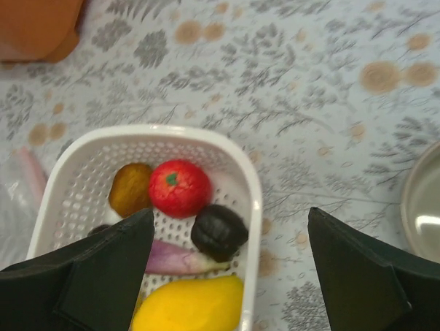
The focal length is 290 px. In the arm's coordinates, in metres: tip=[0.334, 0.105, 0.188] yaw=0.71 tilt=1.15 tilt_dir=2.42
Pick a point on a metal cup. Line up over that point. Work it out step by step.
Metal cup: pixel (437, 205)
Going straight down, the gripper lands at: (263, 229)
Error right in the image ≈ 0.151 m
Error up in the image ≈ 0.023 m
Image right, in the arm's axes = (cos(yaw), sin(yaw)) = (cos(0.71), sin(0.71)) = (0.758, 0.652)
Image up, in the arm's axes = (-sin(yaw), cos(yaw)) = (-0.652, 0.758)
Move = error right · image right + error up · image up = 0.151 · (0.758, 0.652) + 0.023 · (-0.652, 0.758) = (0.099, 0.116) m
Goal = tip + move = (0.334, 0.105) + (0.099, 0.116) = (0.433, 0.221) m
Distance to move = √(0.099² + 0.116²) = 0.153 m
Already lined up (within 0.02 m)? 0.153 ≥ 0.02, so no
